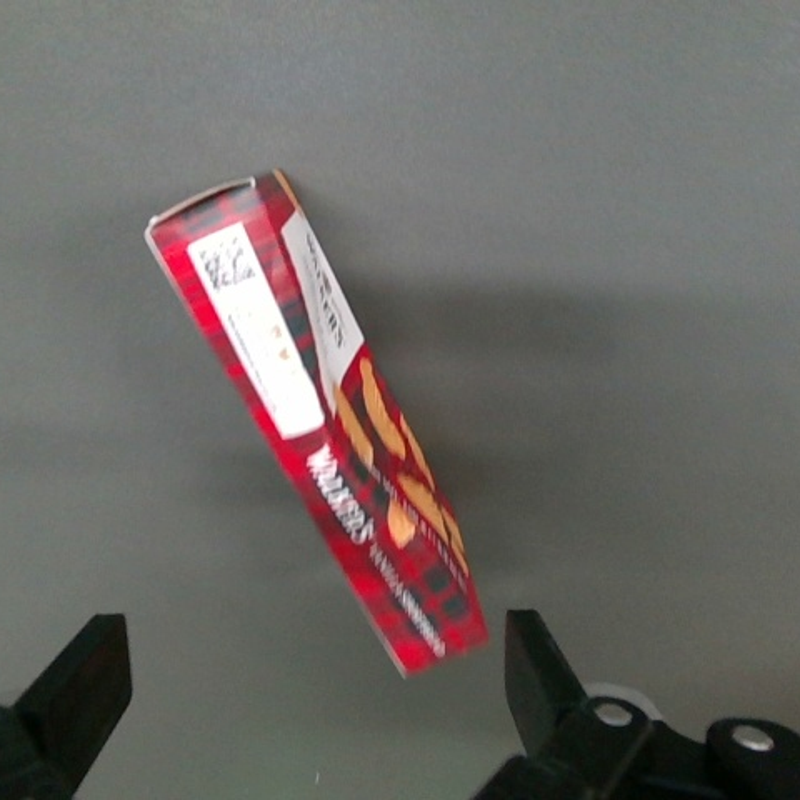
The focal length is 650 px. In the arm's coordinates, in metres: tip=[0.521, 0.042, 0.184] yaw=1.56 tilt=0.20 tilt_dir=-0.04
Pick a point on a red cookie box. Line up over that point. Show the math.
Red cookie box: at (322, 442)
Spot straight below the gripper: (326, 474)
Offset right in the picture ≈ -0.001 m
Offset up in the picture ≈ 0.013 m
Picture right, in the arm's axes = (cos(yaw), sin(yaw)) = (cos(1.56), sin(1.56)) = (0.011, 1.000)
Picture up, in the arm's axes = (-sin(yaw), cos(yaw)) = (-1.000, 0.011)
Move = offset right * picture right + offset up * picture up = -0.001 * (0.011, 1.000) + 0.013 * (-1.000, 0.011) = (-0.013, -0.001) m
Goal = tip + move = (0.521, 0.042) + (-0.013, -0.001) = (0.508, 0.041) m
Length of the move = sqrt((-0.013)^2 + (-0.001)^2) = 0.013 m
Lined up before the move (within 0.02 m)? 0.013 < 0.02, so yes
